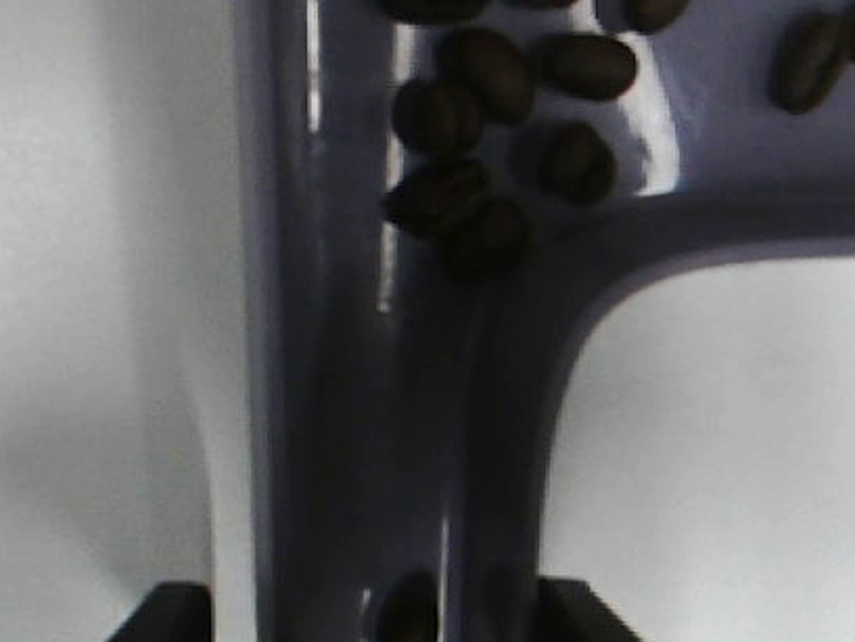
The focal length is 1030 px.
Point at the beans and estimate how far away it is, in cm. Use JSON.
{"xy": [506, 78], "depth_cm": 11.4}
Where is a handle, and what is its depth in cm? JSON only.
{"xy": [371, 452], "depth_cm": 12.7}
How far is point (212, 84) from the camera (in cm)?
11.3
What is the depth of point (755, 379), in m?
0.14
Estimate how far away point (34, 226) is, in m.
0.12
